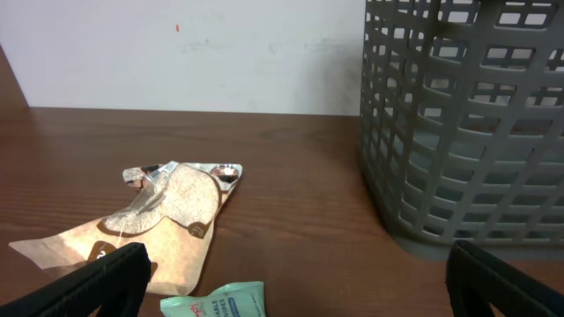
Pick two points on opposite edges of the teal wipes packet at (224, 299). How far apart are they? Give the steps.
True span: about 8.2 cm
Edges: (163, 299), (263, 299)
Apparent span = 263 - 163 = 100 px
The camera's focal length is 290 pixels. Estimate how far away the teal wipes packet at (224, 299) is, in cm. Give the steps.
Depth = focal length * true span / apparent span = 290 * 8.2 / 100 = 23.8 cm
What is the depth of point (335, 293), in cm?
26.7
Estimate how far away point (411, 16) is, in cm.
21.5
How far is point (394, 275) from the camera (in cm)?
28.5
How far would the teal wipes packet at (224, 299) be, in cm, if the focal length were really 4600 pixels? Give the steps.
Depth = focal length * true span / apparent span = 4600 * 8.2 / 100 = 377.2 cm
